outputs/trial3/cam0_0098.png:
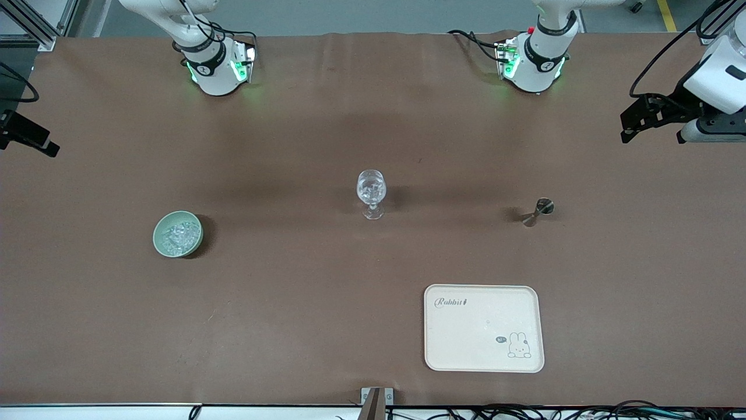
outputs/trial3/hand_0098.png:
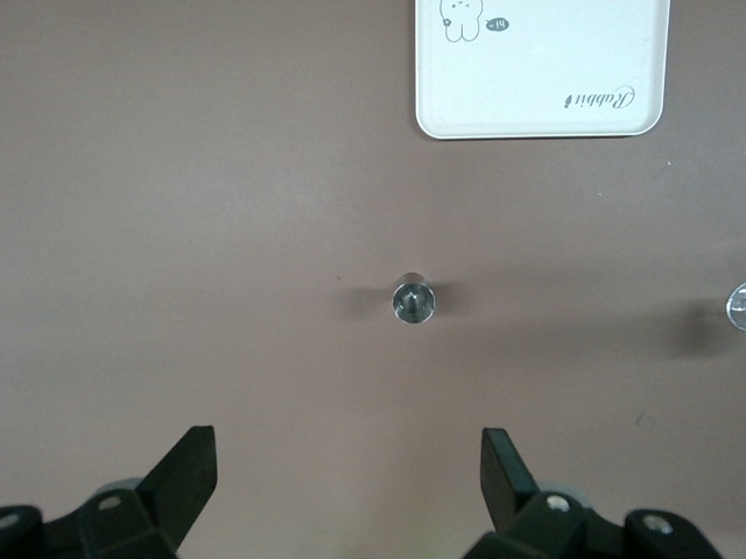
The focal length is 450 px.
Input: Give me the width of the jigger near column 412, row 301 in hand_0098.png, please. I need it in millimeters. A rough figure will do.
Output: 50 mm
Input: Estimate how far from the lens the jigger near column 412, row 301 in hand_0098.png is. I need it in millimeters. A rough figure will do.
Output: 512 mm
